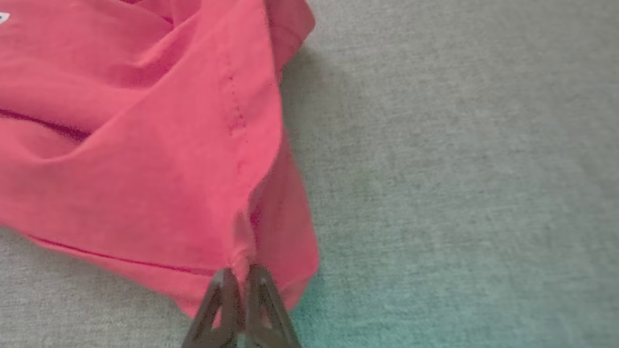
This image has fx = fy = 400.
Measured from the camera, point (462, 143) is 14 centimeters away.
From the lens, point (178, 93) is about 12 centimeters away.
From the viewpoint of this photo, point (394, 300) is 11 centimeters away.
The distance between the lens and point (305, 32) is 16 centimeters.
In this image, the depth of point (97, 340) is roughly 10 centimeters.
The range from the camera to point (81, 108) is 13 centimeters.
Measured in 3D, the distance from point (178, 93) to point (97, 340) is 8 centimeters.
